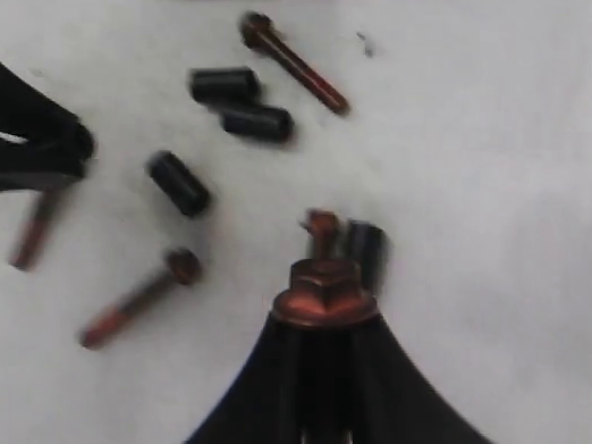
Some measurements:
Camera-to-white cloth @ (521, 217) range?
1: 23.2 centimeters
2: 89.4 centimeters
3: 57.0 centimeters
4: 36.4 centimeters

1: 23.2 centimeters

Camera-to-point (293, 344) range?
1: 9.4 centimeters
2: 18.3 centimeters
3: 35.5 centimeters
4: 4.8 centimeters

1: 9.4 centimeters

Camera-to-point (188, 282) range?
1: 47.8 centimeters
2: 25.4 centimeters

2: 25.4 centimeters

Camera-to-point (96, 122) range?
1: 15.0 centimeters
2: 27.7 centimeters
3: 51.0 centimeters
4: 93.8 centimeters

2: 27.7 centimeters

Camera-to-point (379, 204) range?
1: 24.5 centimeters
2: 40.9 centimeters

1: 24.5 centimeters

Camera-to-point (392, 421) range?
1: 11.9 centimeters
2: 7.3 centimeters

2: 7.3 centimeters

